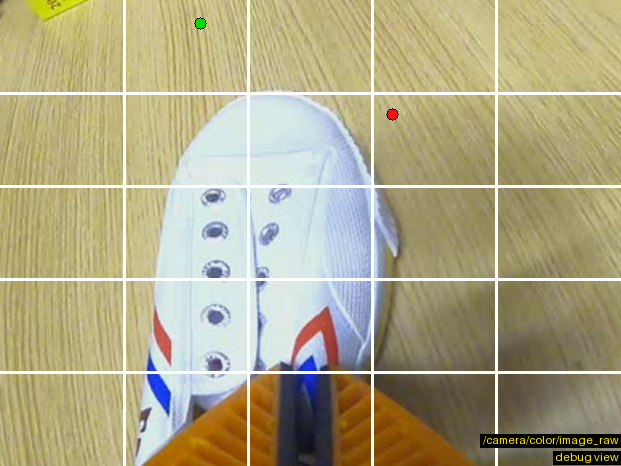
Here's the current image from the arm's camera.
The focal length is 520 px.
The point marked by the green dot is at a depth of 12.9 inches.
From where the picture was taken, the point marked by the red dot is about 9.5 inches away.
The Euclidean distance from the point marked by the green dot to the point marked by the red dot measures 6.9 inches.
